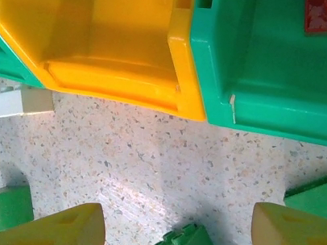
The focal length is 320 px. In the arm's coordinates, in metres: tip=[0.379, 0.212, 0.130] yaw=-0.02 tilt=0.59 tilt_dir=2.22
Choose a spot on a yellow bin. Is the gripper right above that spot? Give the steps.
Yellow bin: pixel (115, 78)
Where the gripper would land: (247, 153)
Gap right in the picture ≈ -0.068 m
Gap up in the picture ≈ 0.049 m
Picture right, in the arm's axes = (cos(yaw), sin(yaw)) = (cos(-0.02), sin(-0.02)) = (1.000, -0.020)
Picture up, in the arm's axes = (-sin(yaw), cos(yaw)) = (0.020, 1.000)
Move = gap right × picture right + gap up × picture up = -0.068 × (1.000, -0.020) + 0.049 × (0.020, 1.000) = (-0.067, 0.050) m
Target = tip + move = (0.379, 0.212) + (-0.067, 0.050) = (0.312, 0.262) m
Distance to move = √((-0.067)² + 0.050²) = 0.084 m
Lined up (within 0.02 m)? 0.084 ≥ 0.02, so no
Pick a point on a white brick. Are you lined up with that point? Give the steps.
White brick: pixel (22, 101)
Where the gripper would land: (247, 153)
Gap right in the picture ≈ -0.161 m
Gap up in the picture ≈ 0.036 m
Picture right, in the arm's axes = (cos(yaw), sin(yaw)) = (cos(-0.02), sin(-0.02)) = (1.000, -0.020)
Picture up, in the arm's axes = (-sin(yaw), cos(yaw)) = (0.020, 1.000)
Move = gap right × picture right + gap up × picture up = -0.161 × (1.000, -0.020) + 0.036 × (0.020, 1.000) = (-0.160, 0.039) m
Target = tip + move = (0.379, 0.212) + (-0.160, 0.039) = (0.219, 0.251) m
Distance to move = √((-0.160)² + 0.039²) = 0.165 m
Lined up (within 0.02 m)? 0.165 ≥ 0.02, so no
